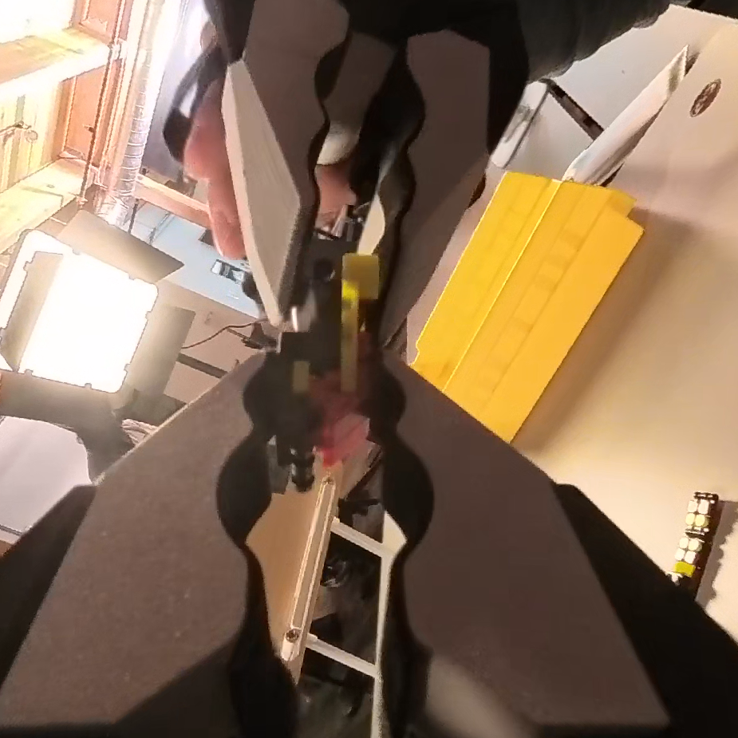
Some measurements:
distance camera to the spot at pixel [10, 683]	6.2 cm
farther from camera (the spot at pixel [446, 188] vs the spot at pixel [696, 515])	The spot at pixel [696, 515]
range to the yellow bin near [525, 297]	66.3 cm
